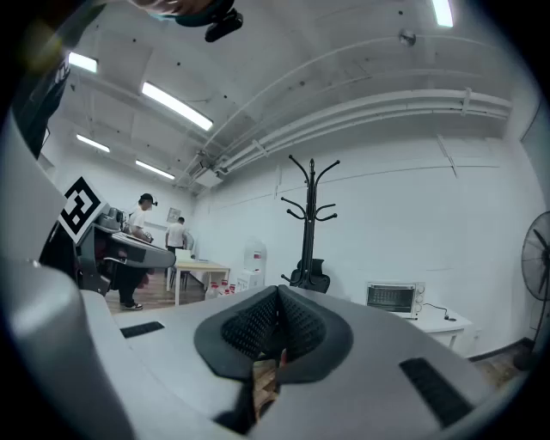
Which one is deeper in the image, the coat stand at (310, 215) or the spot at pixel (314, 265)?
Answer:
The spot at pixel (314, 265).
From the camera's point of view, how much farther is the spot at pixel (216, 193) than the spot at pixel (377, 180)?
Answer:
Roughly 2.70 meters farther from the camera.
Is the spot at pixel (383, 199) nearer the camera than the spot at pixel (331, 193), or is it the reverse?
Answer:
Looks like the spot at pixel (383, 199).
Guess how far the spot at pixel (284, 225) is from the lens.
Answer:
About 2.09 meters.
